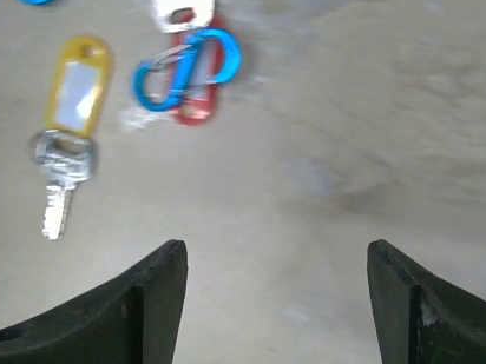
Suppose the blue clip @ (184, 54) stays put and the yellow-tagged key @ (85, 63) gets nudged toward it. Seen from the camera, does the yellow-tagged key @ (85, 63) slide left or right? Right.
Scanning the photo from left to right, which object comes up first: the yellow-tagged key @ (85, 63) or the blue clip @ (184, 54)? The yellow-tagged key.
